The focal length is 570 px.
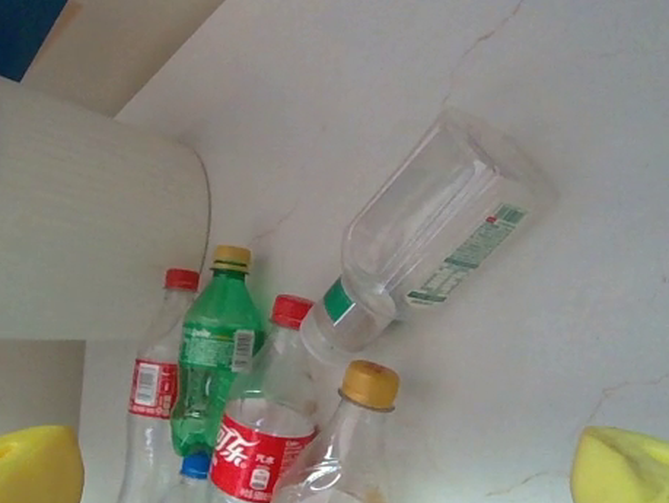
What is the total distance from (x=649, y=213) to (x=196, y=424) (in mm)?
329

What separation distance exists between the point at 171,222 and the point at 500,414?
350 mm

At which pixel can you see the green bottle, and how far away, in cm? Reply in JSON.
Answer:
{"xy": [216, 353], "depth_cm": 42.1}

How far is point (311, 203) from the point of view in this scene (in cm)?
44.2

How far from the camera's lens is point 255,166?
1.682ft

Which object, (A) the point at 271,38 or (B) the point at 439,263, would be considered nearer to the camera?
(B) the point at 439,263

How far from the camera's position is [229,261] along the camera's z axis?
0.448 metres

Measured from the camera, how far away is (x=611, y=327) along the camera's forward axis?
0.853 feet

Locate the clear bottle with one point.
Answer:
[432, 229]

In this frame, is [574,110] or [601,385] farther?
[574,110]

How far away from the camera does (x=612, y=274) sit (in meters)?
0.263

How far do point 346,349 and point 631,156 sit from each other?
180 mm

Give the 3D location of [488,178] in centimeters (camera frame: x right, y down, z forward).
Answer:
(7.0, -3.3, 26.3)

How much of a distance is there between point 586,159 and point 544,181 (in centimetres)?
2.2

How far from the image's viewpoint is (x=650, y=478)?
0.243 ft

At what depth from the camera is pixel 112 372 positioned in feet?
2.232

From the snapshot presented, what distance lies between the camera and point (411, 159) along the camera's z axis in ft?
0.958

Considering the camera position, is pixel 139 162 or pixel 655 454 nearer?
pixel 655 454

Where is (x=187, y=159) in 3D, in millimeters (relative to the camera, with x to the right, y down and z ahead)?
(-149, -93, 577)
